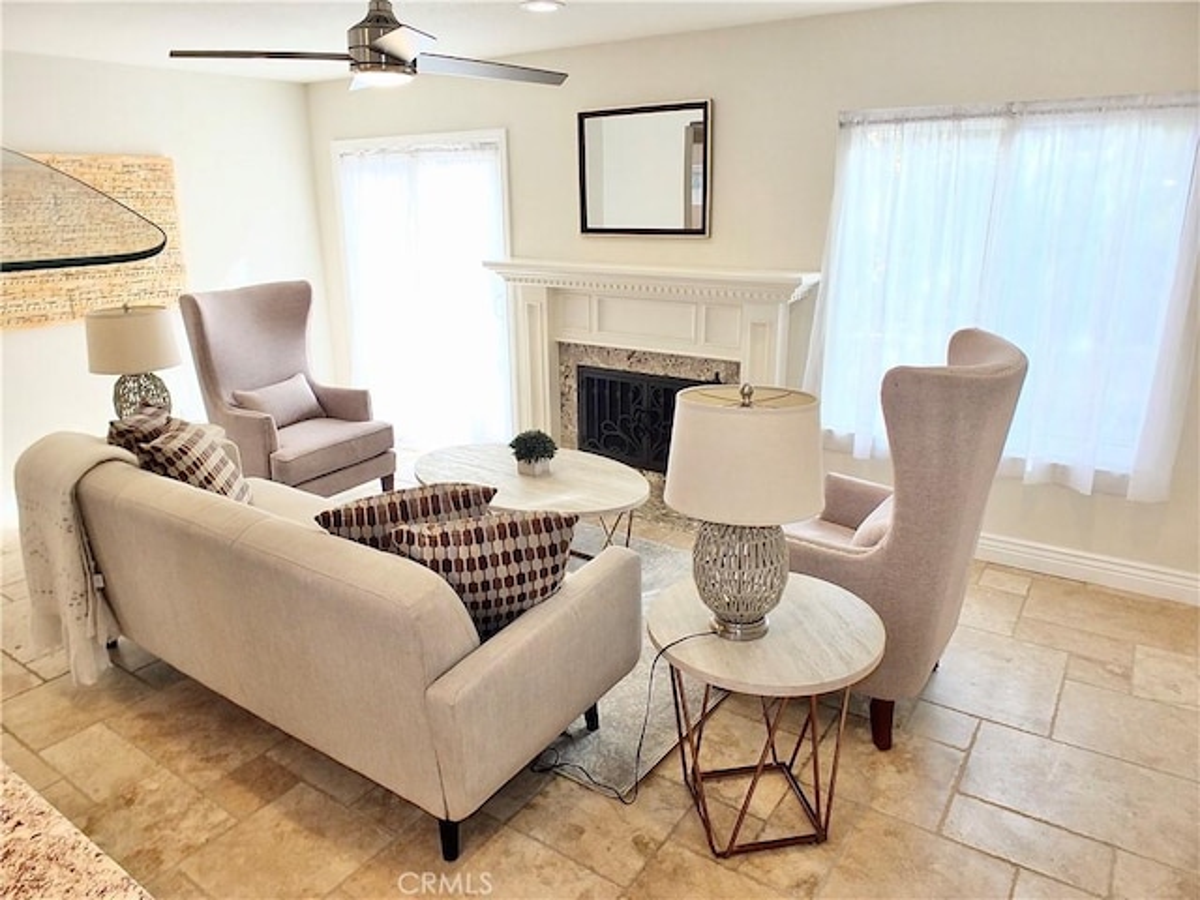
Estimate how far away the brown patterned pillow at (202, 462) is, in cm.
280.7
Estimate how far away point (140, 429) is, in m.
2.93
